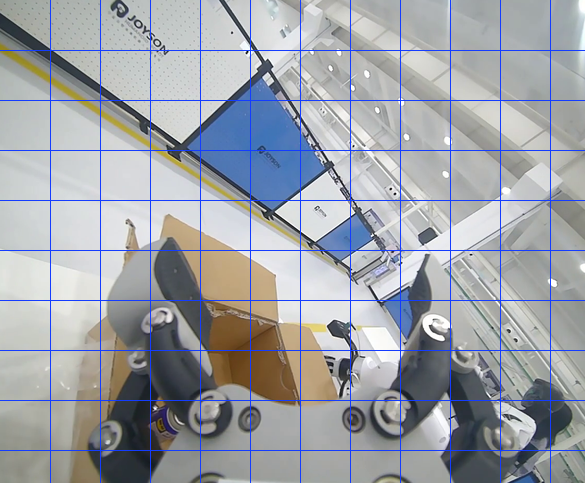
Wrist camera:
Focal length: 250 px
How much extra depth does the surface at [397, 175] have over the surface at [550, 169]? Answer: 3.19 meters
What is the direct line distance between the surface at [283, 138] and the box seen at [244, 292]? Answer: 2.45 meters
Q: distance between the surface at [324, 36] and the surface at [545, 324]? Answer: 12.08 meters
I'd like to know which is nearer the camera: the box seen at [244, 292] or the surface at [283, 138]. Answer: the box seen at [244, 292]
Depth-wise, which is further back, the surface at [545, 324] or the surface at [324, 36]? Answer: the surface at [324, 36]
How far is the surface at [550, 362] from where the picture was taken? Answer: 6.53 meters
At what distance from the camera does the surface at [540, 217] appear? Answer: 6.26 meters
